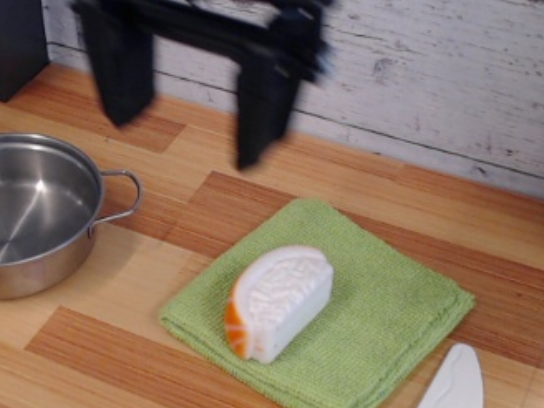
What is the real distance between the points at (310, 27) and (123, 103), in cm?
8.7
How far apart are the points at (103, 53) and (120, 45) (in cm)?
0.7
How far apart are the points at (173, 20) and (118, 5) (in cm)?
2.1
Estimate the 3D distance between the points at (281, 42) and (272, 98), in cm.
1.9
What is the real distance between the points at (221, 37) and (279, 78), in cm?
2.8
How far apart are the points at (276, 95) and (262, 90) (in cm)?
0.5
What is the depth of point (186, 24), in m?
0.347
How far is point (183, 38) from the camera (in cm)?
35.1
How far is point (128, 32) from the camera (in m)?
0.366
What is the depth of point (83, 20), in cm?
35.8
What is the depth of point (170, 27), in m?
0.351
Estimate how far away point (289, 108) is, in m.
0.362
